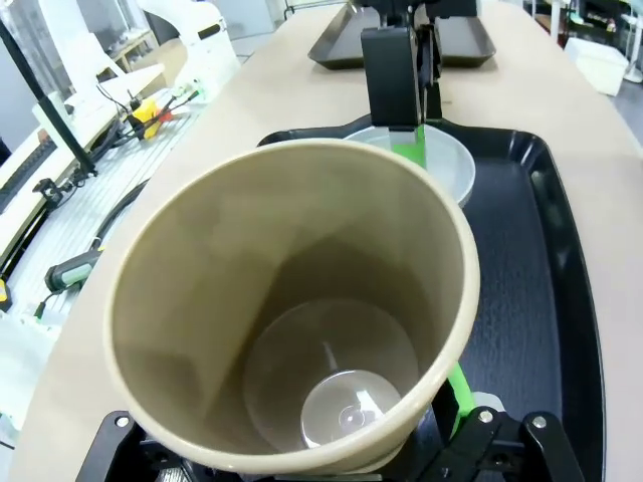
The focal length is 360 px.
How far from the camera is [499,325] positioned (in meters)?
0.219

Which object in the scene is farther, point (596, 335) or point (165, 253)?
point (596, 335)

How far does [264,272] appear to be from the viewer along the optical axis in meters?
0.133

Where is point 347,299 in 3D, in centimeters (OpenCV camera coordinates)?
(1.0, 2.0, 15.4)

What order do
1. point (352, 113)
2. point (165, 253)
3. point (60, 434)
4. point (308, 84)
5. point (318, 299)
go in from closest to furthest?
point (165, 253) → point (318, 299) → point (60, 434) → point (352, 113) → point (308, 84)

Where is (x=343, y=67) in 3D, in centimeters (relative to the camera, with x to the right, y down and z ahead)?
(3.0, -28.1, 50.8)

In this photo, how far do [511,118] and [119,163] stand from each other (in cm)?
83.3

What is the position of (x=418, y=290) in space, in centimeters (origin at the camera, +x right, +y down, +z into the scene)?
(3.2, 1.3, 12.1)

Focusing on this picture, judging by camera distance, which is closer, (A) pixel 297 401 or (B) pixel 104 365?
(A) pixel 297 401

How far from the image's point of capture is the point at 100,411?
236 mm

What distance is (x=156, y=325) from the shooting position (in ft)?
0.303

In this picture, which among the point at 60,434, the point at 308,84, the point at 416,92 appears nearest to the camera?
the point at 416,92

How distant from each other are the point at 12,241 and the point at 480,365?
93.3 cm

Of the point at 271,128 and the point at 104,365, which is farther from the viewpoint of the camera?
the point at 271,128

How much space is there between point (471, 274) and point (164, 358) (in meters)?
0.080

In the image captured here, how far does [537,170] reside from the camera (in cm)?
29.0

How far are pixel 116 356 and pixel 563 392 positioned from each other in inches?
9.24

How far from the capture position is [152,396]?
0.236 feet

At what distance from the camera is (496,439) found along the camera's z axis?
83 millimetres

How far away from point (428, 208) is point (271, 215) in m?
0.053

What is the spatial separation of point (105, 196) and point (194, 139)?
388 millimetres

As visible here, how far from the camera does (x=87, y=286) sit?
325 millimetres

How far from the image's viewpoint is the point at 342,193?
0.115m
